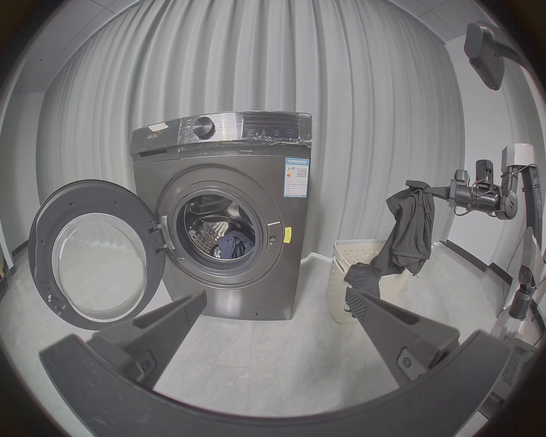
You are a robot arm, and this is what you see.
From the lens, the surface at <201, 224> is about 763 mm away.
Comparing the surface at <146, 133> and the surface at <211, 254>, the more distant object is the surface at <211, 254>.
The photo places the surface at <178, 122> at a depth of 341 mm.
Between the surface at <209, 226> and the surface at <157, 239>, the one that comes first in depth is the surface at <157, 239>.
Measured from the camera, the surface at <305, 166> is 393 mm away.
